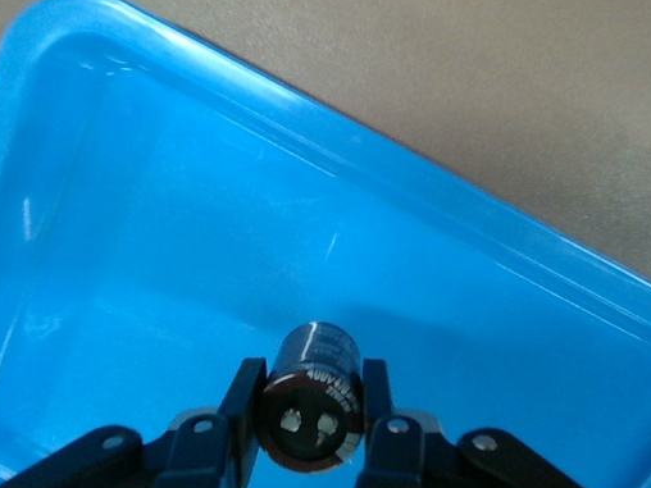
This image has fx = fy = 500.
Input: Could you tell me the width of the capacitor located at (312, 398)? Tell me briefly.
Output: Something like 2.8 cm.
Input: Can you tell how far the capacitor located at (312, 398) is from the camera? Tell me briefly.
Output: The camera is 13.4 cm from the capacitor located at (312, 398).
